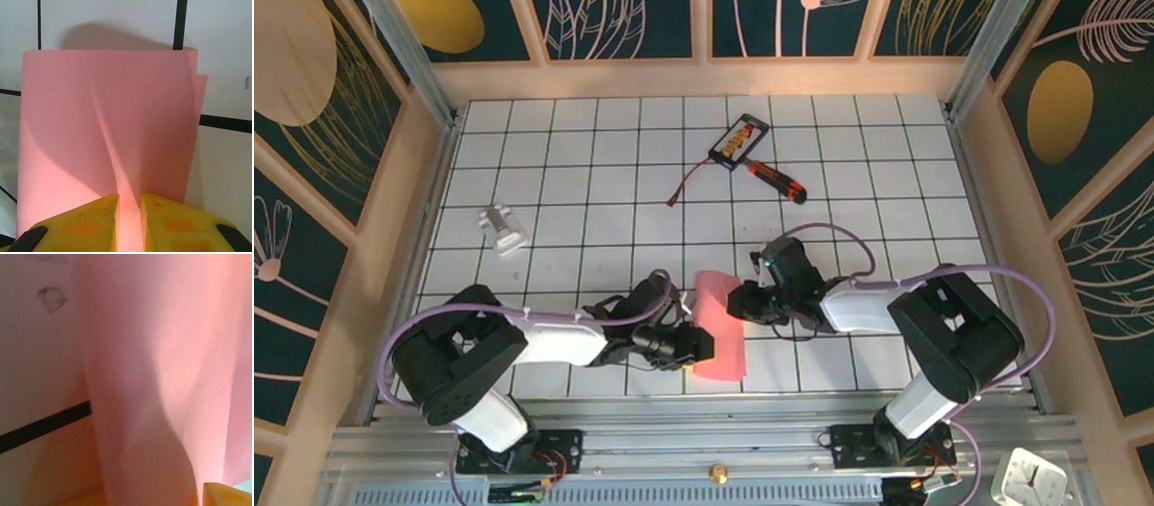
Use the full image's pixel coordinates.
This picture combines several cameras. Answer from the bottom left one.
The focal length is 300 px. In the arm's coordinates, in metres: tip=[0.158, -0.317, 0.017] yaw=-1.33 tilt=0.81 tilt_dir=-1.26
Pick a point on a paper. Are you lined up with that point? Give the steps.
Paper: at (171, 316)
Where the gripper would land if lowered vertically: (166, 496)
Error right in the image ~ 0.007 m
Error up in the image ~ 0.054 m
Image right, in the arm's axes = (cos(yaw), sin(yaw)) = (cos(-1.33), sin(-1.33)) = (0.238, -0.971)
Image up, in the arm's axes = (-sin(yaw), cos(yaw)) = (0.971, 0.238)
Move = error right * image right + error up * image up = 0.007 * (0.238, -0.971) + 0.054 * (0.971, 0.238) = (0.054, 0.006) m
New position = tip + move = (0.158, -0.317) + (0.054, 0.006) = (0.212, -0.311) m
Distance to move = sqrt(0.054**2 + 0.006**2) = 0.054 m
Lined up (within 0.02 m)? 0.054 >= 0.02, so no
